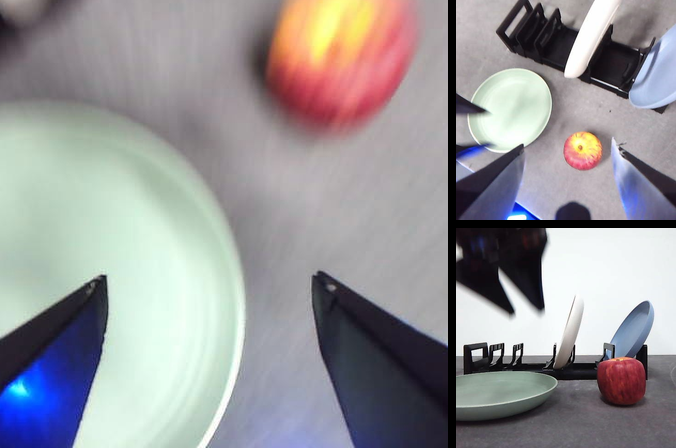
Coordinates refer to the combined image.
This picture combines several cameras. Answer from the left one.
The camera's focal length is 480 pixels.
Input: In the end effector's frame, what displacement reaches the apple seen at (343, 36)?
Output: 6.0 centimetres right; 6.0 centimetres up; 12.0 centimetres forward
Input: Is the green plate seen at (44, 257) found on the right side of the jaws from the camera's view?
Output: Nope
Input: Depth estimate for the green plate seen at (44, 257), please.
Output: 25.9 centimetres
